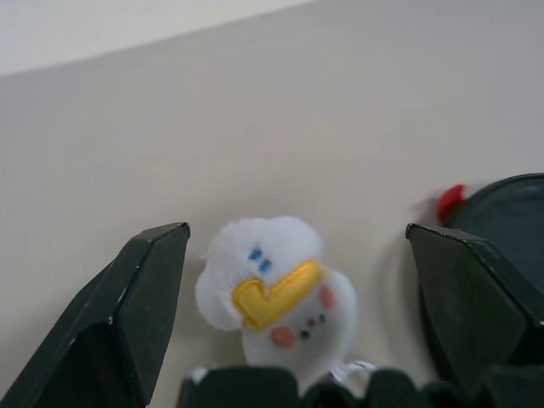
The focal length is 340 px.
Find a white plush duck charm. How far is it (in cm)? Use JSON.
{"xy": [272, 293], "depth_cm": 12.1}
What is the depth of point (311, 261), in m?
0.128
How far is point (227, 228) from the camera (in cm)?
13.6
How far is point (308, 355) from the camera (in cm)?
11.9
